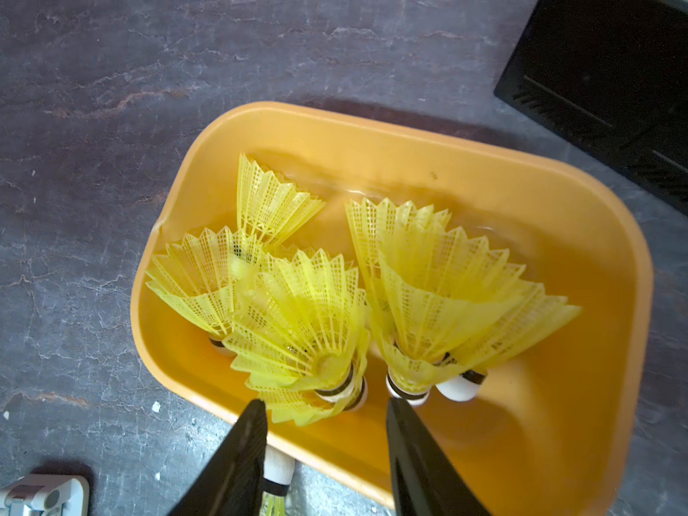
[request] How far does the camera sit from point (490, 218)?
[A] 4.2 inches
[B] 7.7 inches
[reply] B
[request] I need to know: is point (117, 382) over 4.2 inches from the camera?
[A] Yes
[B] No
[reply] A
[request] Which one is more distant from the lens: point (143, 67) or point (535, 188)?
[A] point (535, 188)
[B] point (143, 67)
[reply] B
